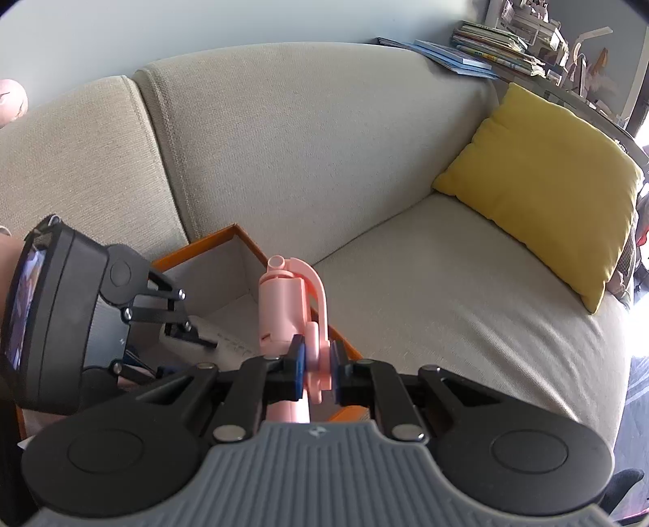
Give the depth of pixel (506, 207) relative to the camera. About 49.5 cm.
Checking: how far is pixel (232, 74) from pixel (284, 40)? About 27.1 cm.
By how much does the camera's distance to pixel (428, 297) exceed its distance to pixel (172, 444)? About 34.3 cm.
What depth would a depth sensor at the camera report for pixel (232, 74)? About 26.2 cm.
